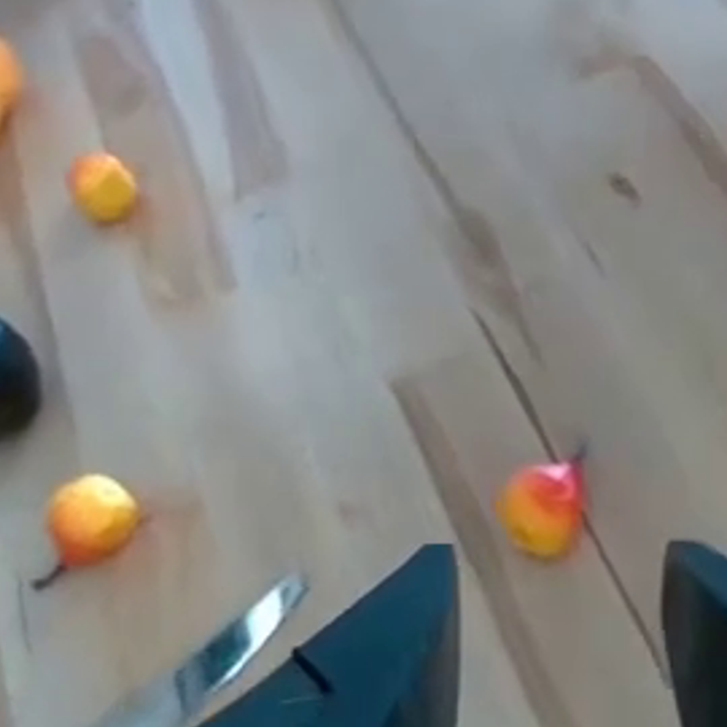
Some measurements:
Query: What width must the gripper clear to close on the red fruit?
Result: 3.0 centimeters
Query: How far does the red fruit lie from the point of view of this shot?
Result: 30.2 centimeters
